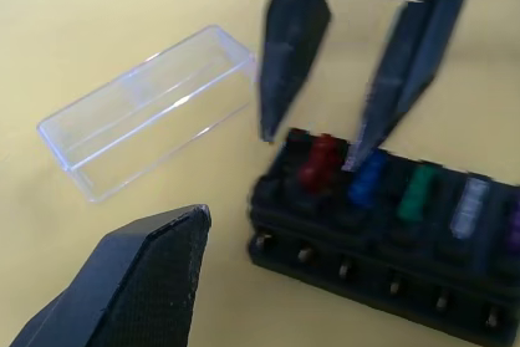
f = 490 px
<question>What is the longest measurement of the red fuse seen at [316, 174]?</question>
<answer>0.8 inches</answer>
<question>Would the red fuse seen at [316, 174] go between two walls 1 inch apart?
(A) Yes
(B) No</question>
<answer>(A)</answer>
